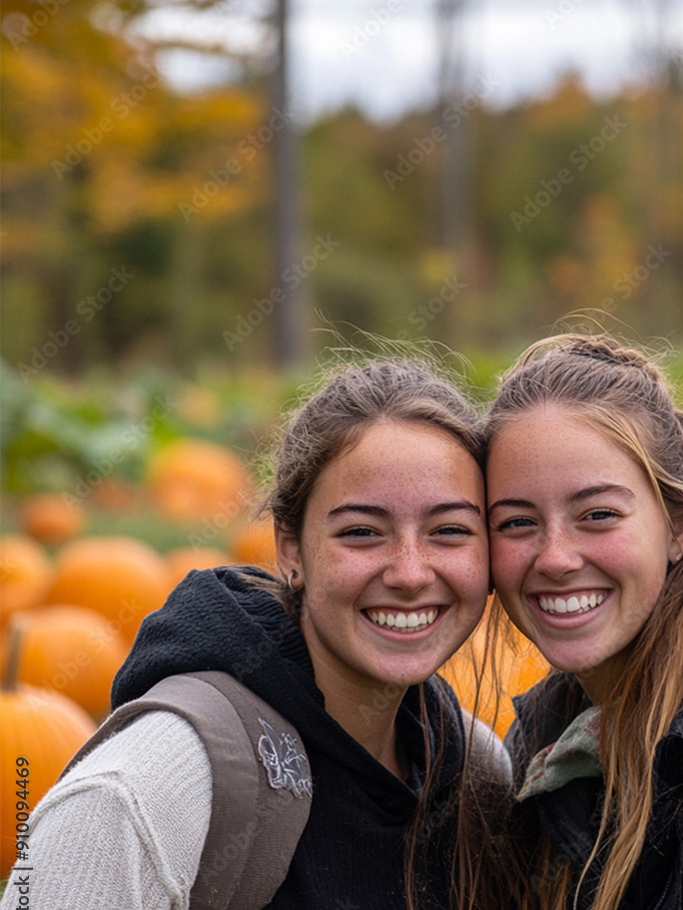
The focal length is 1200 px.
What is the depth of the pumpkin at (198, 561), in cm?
680.1
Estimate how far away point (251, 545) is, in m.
7.418
